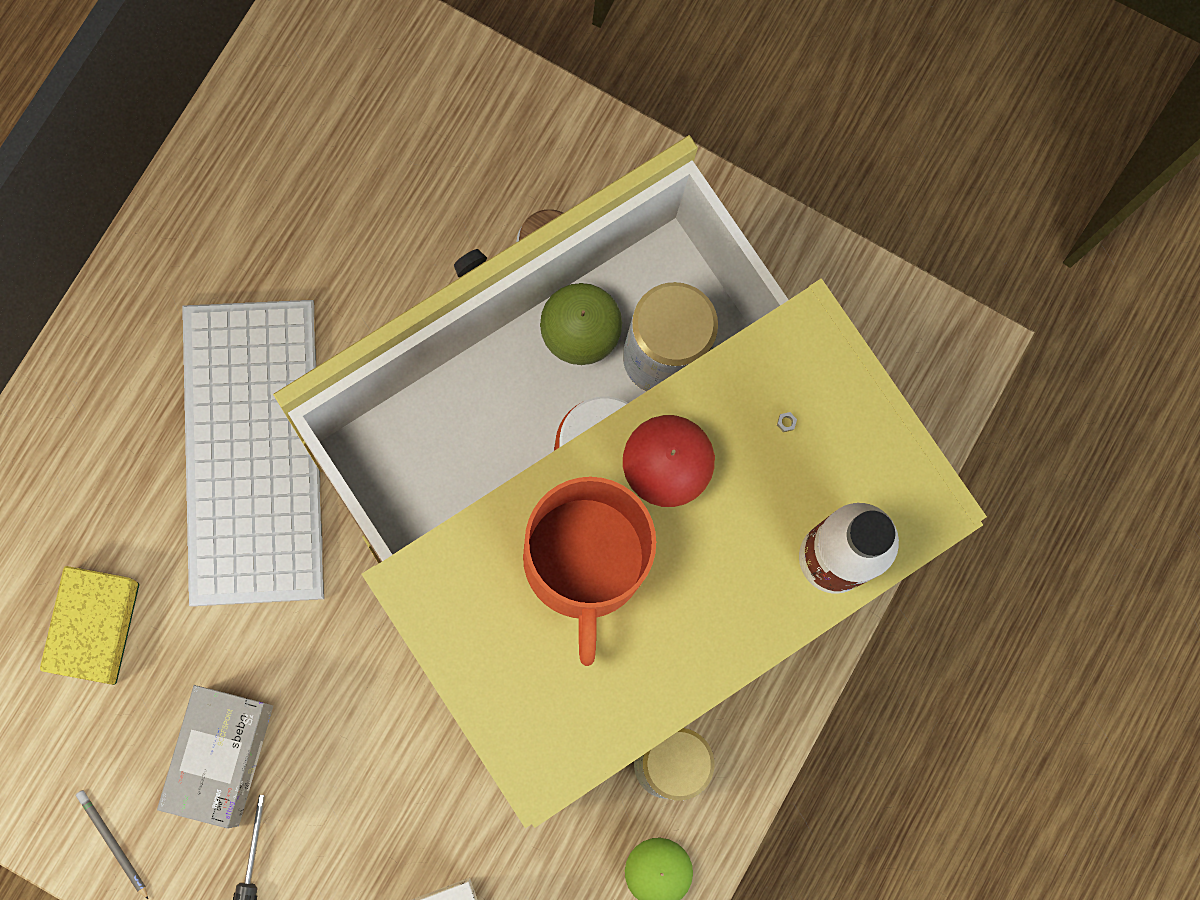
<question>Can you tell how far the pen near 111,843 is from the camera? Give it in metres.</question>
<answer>Looks like 1.77 meters.</answer>
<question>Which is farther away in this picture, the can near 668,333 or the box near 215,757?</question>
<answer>That would be the box.</answer>
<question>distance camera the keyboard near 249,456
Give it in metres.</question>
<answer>Its depth is about 1.83 meters.</answer>
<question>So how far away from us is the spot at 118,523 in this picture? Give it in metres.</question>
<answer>Its depth is about 1.83 meters.</answer>
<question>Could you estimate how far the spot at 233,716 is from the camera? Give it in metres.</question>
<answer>About 1.73 meters.</answer>
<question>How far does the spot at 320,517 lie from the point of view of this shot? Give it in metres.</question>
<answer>1.83 meters.</answer>
